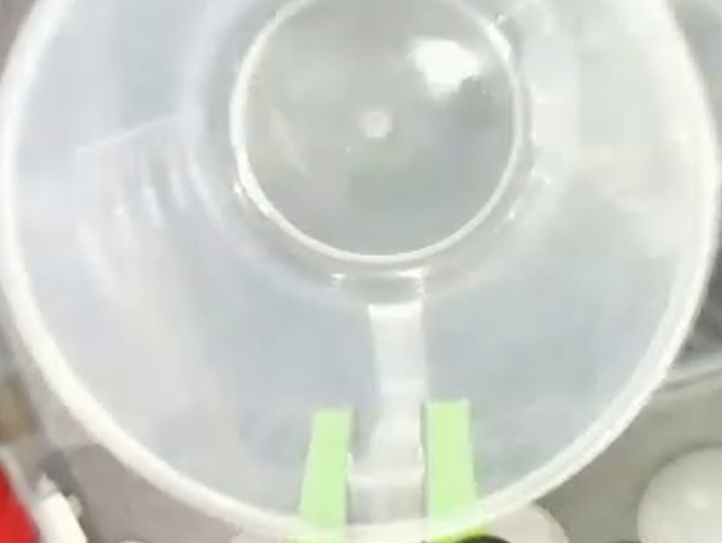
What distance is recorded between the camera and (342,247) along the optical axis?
0.653 ft

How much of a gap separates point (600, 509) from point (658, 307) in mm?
388

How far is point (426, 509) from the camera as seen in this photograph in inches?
4.61

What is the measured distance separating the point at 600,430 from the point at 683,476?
36.4 cm

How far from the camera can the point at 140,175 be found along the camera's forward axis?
14.3 centimetres

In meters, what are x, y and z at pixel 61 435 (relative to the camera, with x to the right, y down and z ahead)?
(-0.552, 0.308, 1.482)

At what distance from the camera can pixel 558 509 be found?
46.7 cm

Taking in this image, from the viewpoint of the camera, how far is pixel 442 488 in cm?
12.1

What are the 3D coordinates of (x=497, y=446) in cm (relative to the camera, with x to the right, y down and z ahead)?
(2.1, 2.7, 12.5)

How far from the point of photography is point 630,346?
4.53 inches

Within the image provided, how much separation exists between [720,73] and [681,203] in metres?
0.240

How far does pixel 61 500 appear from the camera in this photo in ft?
4.678

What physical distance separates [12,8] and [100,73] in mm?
1511

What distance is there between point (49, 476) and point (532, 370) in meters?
1.489

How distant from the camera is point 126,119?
0.134 m

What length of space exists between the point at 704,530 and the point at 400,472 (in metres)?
0.329

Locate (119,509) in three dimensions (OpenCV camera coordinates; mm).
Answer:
(-444, 446, 1487)

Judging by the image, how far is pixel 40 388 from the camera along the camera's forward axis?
1.476 meters
